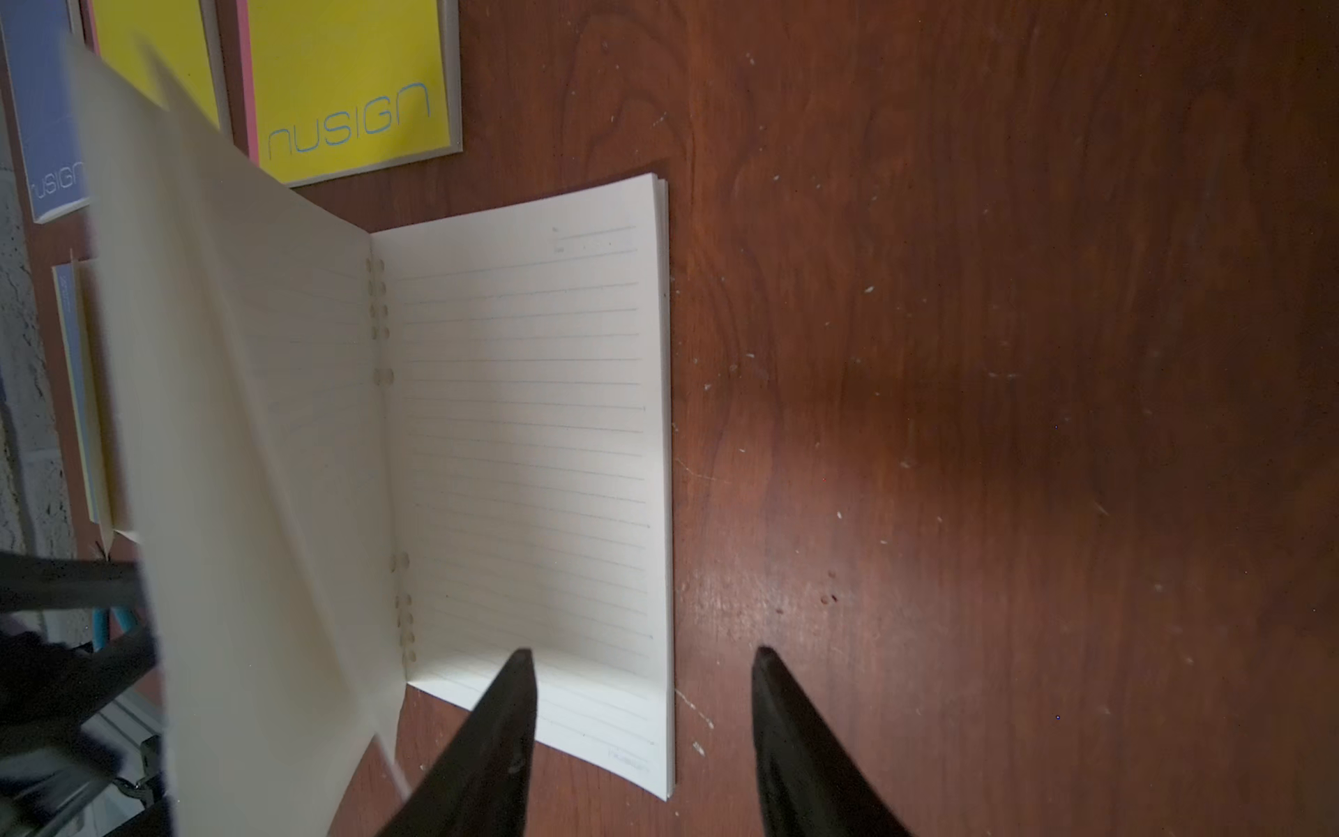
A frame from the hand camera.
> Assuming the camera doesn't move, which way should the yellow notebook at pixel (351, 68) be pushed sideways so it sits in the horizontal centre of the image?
right
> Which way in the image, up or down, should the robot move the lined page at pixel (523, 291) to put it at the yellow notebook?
up
